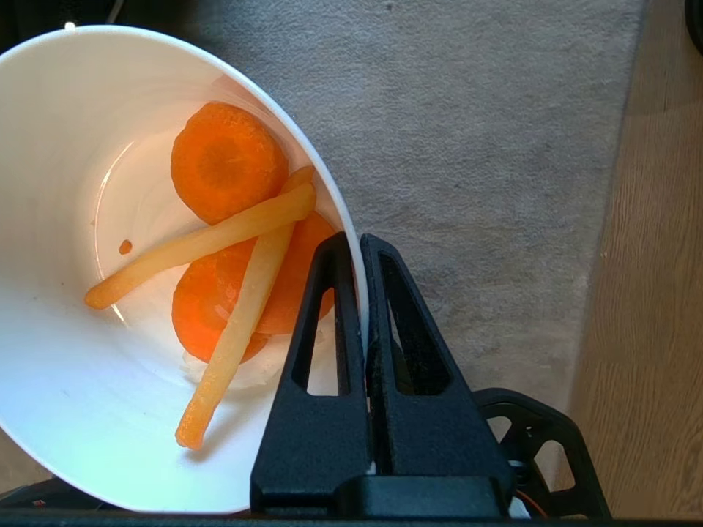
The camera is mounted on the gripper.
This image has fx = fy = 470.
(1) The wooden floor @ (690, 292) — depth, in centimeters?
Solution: 76.2 centimeters
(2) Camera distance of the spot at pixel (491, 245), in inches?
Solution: 30.2 inches
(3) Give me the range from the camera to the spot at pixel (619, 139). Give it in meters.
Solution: 0.702 meters
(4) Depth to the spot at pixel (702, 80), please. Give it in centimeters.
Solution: 67.0 centimeters
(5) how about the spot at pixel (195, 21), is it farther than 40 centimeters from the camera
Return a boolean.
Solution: true
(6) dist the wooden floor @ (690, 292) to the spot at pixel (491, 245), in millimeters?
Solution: 314 millimeters
